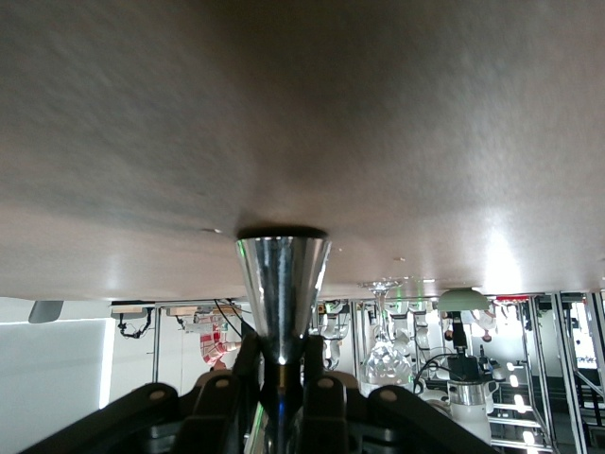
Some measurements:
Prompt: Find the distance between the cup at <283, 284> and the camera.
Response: about 13.8 centimeters

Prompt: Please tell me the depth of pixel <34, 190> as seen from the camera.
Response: about 9.0 centimeters

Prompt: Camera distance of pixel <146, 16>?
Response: about 3.8 centimeters

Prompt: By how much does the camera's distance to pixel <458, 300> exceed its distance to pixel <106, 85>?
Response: about 89.3 centimeters

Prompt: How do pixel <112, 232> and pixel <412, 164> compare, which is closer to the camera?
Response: pixel <412, 164>

